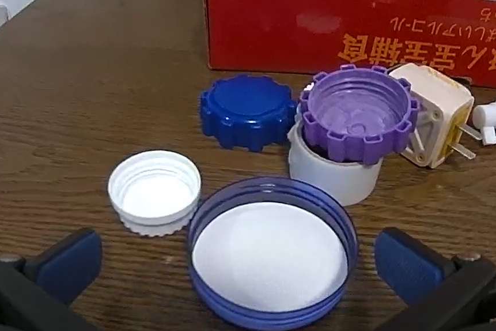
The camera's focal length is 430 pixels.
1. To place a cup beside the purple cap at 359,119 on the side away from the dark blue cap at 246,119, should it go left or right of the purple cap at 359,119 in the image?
right
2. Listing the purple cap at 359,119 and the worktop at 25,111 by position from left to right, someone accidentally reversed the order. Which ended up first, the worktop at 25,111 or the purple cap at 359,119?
the purple cap
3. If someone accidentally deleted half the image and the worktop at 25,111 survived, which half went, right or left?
right
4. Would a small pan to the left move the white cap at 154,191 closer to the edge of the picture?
no
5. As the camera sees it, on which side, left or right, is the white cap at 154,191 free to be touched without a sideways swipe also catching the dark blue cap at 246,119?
left
